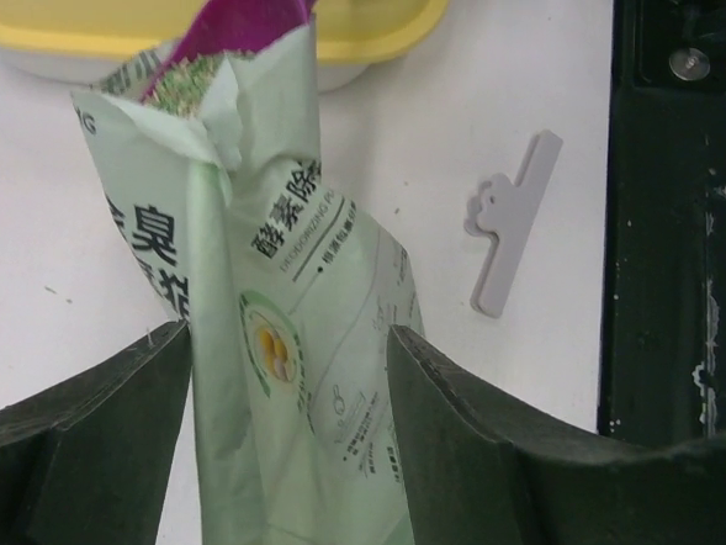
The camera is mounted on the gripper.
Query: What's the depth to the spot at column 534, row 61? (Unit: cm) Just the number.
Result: 45
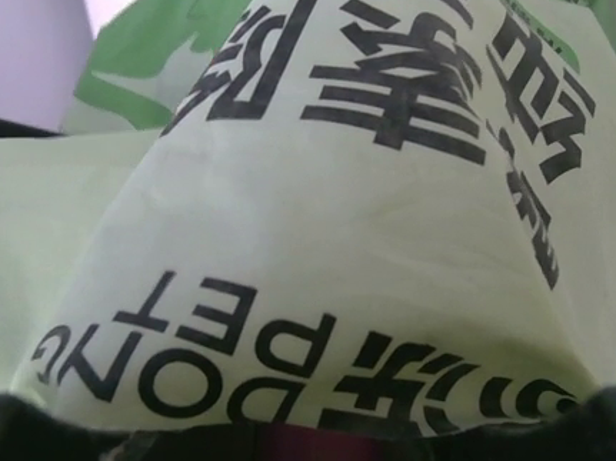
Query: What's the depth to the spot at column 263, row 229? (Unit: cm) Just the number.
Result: 7
